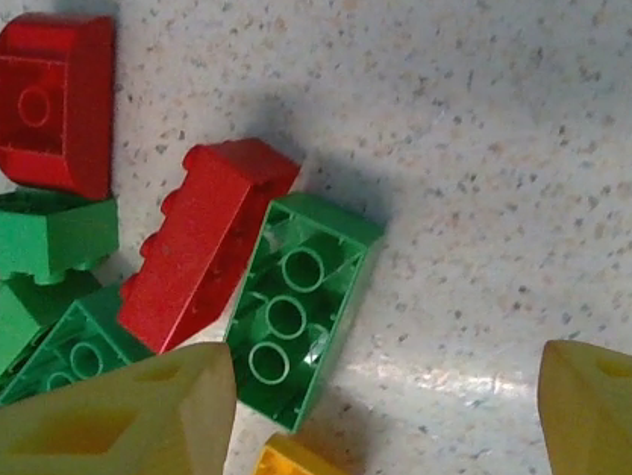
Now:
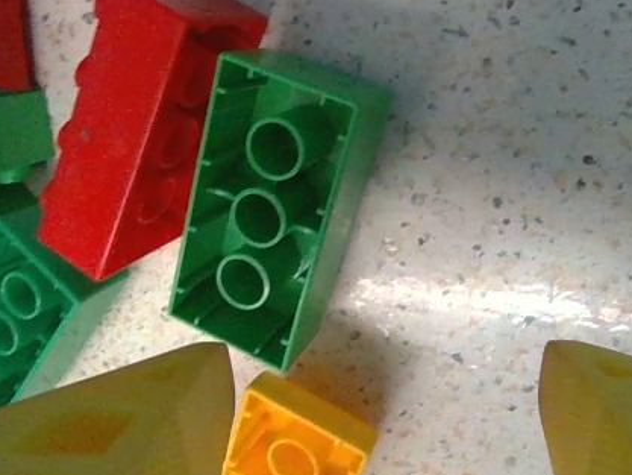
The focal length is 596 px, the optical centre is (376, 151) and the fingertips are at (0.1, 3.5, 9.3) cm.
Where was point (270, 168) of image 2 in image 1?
[298, 282]
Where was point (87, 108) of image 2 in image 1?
[170, 230]
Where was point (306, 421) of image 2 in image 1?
[307, 471]
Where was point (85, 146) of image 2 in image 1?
[165, 256]
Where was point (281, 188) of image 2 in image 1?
[304, 297]
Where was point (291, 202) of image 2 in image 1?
[311, 307]
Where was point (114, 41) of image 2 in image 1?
[199, 188]
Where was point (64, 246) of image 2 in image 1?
[138, 328]
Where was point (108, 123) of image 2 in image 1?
[185, 242]
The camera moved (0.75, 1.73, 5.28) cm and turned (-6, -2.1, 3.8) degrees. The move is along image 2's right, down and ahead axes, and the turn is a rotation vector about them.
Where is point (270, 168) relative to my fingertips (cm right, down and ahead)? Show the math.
Same point in image 1: (298, 282)
Lens distortion: small
Without the rotation = (298, 282) rotated by (6, 2.1, -3.8) degrees = (328, 222)
Disparity in x = 328 − 270 = 58 px
Pixels from centre = 328 − 376 = -48 px
Depth = (focal length × move right − pixels from centre × move ahead) ÷ disparity = (596 × 0.75 − (-48) × 5.28) ÷ 58 = (447 − (-253.44)) ÷ 58 = 700.44 ÷ 58 = 12.1 cm
Right of the camera = (x − centre x) × depth ÷ focal length = (270 − 376) × 12.1 ÷ 596 = -2.2 cm
Down from the camera = (y − centre y) × depth ÷ focal length = (168 − 151) × 12.1 ÷ 596 = 0.3 cm
Offset = (right, down, depth) − fingertips = (-2.2, 0.3, 12.1) − (0.1, 3.5, 9.3) = (-2.3, -3.2, 2.8) cm
Is that point where the fingertips would close? no
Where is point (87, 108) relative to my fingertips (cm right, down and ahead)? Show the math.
Same point in image 1: (170, 230)
Lens distortion: small
Without the rotation = (170, 230) rotated by (6, 2.1, -3.8) degrees = (199, 179)
Disparity in x = 199 − 87 = 112 px
Pixels from centre = 199 − 376 = -177 px
Depth = (focal length × move right − pixels from centre × move ahead) ÷ disparity = (596 × 0.75 − (-177) × 5.28) ÷ 112 = (447 − (-934.56)) ÷ 112 = 1381.56 ÷ 112 = 12.3 cm
Right of the camera = (x − centre x) × depth ÷ focal length = (87 − 376) × 12.3 ÷ 596 = -6.0 cm
Down from the camera = (y − centre y) × depth ÷ focal length = (108 − 151) × 12.3 ÷ 596 = -0.9 cm
Offset = (right, down, depth) − fingertips = (-6.0, -0.9, 12.3) − (0.1, 3.5, 9.3) = (-6.1, -4.4, 3.0) cm
Is that point where the fingertips would close? no
